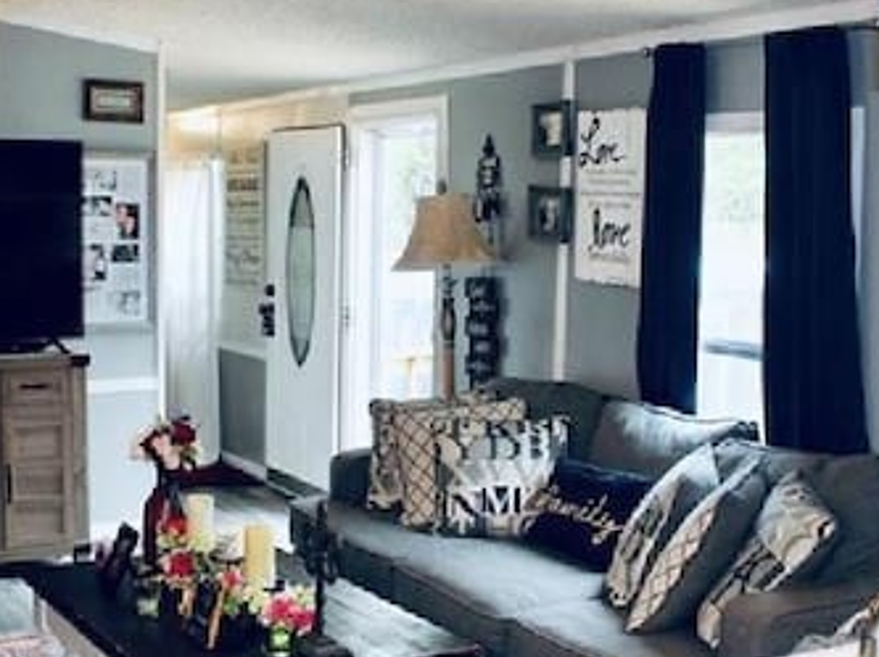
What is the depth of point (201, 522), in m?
3.80
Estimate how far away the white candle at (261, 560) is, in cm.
357.4
